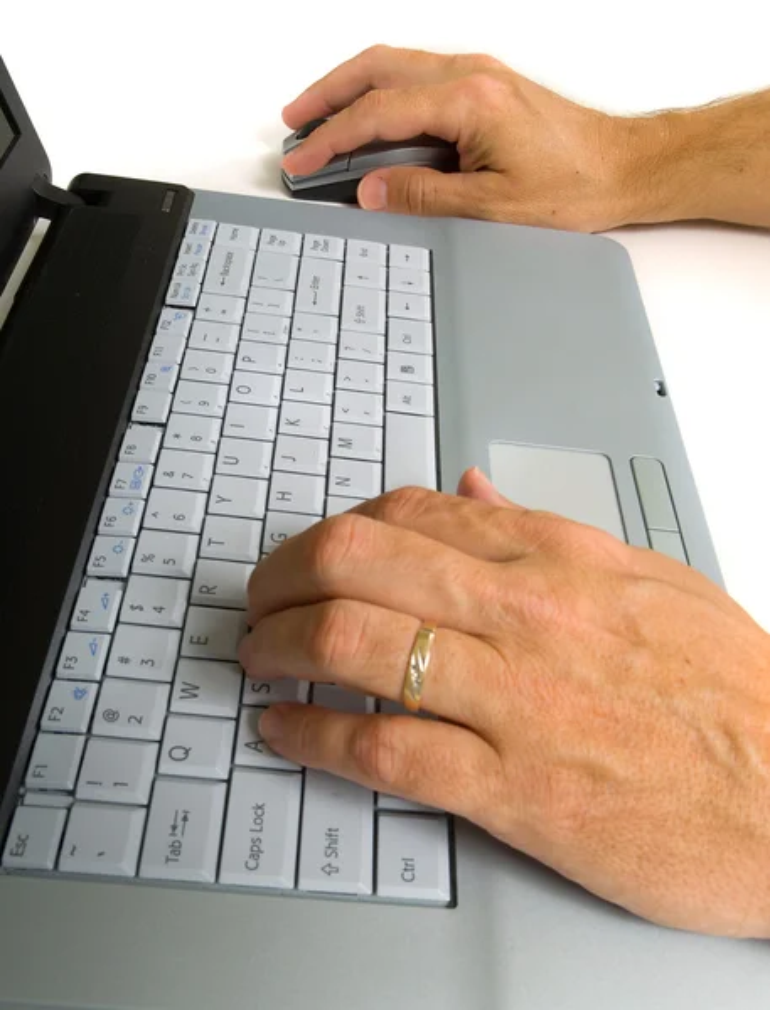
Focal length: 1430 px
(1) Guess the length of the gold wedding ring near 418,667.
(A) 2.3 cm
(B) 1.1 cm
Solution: A
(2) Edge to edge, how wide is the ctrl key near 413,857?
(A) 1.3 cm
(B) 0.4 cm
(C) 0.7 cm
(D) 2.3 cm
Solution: D
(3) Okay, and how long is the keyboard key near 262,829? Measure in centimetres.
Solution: 3.0 cm
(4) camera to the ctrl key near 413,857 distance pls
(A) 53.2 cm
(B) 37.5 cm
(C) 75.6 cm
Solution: B
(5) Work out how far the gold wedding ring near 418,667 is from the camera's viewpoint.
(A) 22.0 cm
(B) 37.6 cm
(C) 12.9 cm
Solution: B
